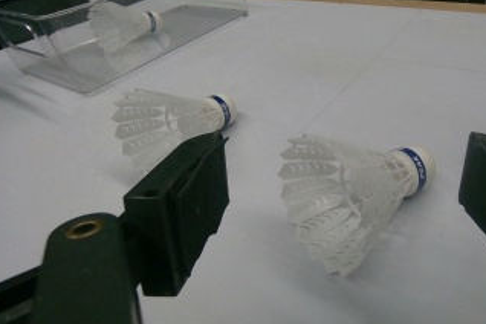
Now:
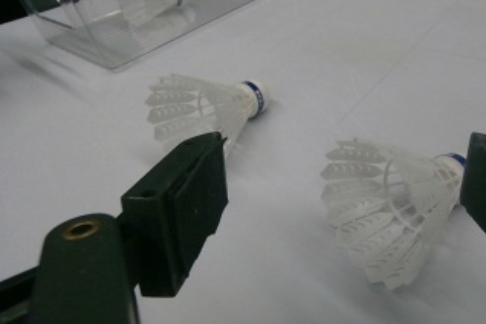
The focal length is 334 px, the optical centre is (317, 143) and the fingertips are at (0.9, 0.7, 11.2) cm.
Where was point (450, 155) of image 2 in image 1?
[400, 149]
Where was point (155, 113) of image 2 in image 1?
[122, 129]
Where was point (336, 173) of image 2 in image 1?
[294, 172]
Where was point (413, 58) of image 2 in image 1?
[375, 68]
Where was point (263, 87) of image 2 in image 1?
[230, 101]
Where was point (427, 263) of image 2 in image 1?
[376, 249]
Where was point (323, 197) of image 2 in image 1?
[282, 197]
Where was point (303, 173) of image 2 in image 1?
[267, 177]
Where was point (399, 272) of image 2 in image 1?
[353, 260]
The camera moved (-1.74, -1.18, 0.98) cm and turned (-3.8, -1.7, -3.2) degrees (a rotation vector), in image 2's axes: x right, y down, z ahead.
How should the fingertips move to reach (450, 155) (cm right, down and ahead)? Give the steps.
Match in image 1: (400, 149)
Lens distortion: small
Corrected for the turn = (400, 149) rotated by (3.8, 1.7, 3.2) degrees = (411, 132)
Disparity in x = 411 - 450 = -39 px
Pixels from centre = 411 - 317 = 94 px
Depth = (focal length * move right - pixels from centre * move ahead) / disparity = (334 * (-1.74) - 94 * 0.98) / (-39) = (-581.16 - 92.12) / (-39) = -673.28 / (-39) = 17.3 cm
Right of the camera = (x - centre x) * depth / focal length = (450 - 317) * 17.3 / 334 = 6.9 cm
Down from the camera = (y - centre y) * depth / focal length = (155 - 143) * 17.3 / 334 = 0.6 cm
Offset = (right, down, depth) - fingertips = (6.9, 0.6, 17.3) - (0.9, 0.7, 11.2) = (6.0, -0.1, 6.1) cm
Between the fingers? no
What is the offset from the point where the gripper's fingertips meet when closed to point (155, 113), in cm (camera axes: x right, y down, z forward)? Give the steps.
Match in image 1: (122, 129)
Lens distortion: small
Corrected for the turn = (122, 129) rotated by (3.8, 1.7, 3.2) degrees = (136, 97)
Disparity in x = 136 - 155 = -19 px
Pixels from centre = 136 - 317 = -181 px
Depth = (focal length * move right - pixels from centre * move ahead) / disparity = (334 * (-1.74) - (-181) * 0.98) / (-19) = (-581.16 - (-177.38)) / (-19) = -403.78 / (-19) = 21.3 cm
Right of the camera = (x - centre x) * depth / focal length = (155 - 317) * 21.3 / 334 = -10.3 cm
Down from the camera = (y - centre y) * depth / focal length = (113 - 143) * 21.3 / 334 = -1.9 cm
Offset = (right, down, depth) - fingertips = (-10.3, -1.9, 21.3) - (0.9, 0.7, 11.2) = (-11.2, -2.6, 10.1) cm
Between the fingers? no
